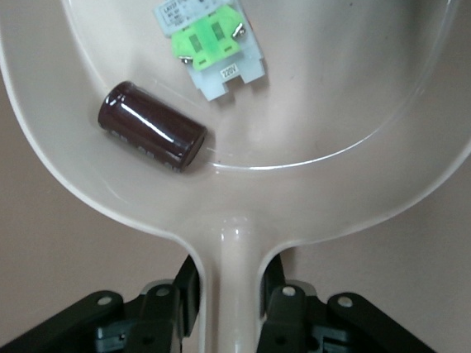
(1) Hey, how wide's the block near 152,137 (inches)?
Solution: Around 1.2 inches across.
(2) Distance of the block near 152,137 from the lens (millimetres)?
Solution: Estimated at 177 millimetres.
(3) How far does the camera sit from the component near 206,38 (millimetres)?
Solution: About 171 millimetres.
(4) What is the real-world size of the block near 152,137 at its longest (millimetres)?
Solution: close to 57 millimetres
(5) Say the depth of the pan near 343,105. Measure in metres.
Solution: The pan near 343,105 sits about 0.189 metres away.
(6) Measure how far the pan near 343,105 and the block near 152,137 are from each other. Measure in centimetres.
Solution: About 11.1 centimetres apart.
